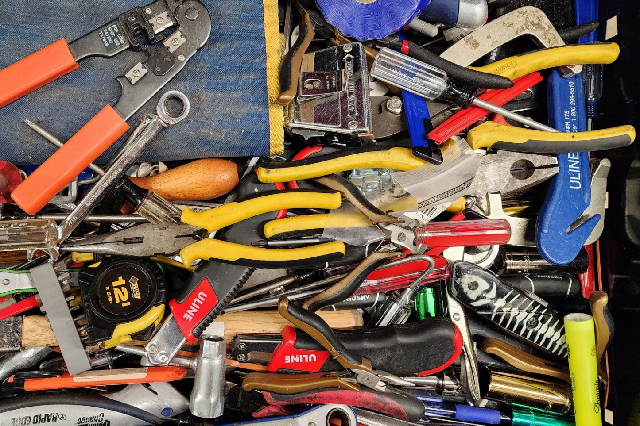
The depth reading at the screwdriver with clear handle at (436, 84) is 47cm.
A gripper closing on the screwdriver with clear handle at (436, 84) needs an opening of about 2cm.
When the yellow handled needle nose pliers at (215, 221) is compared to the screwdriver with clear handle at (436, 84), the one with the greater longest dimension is the yellow handled needle nose pliers.
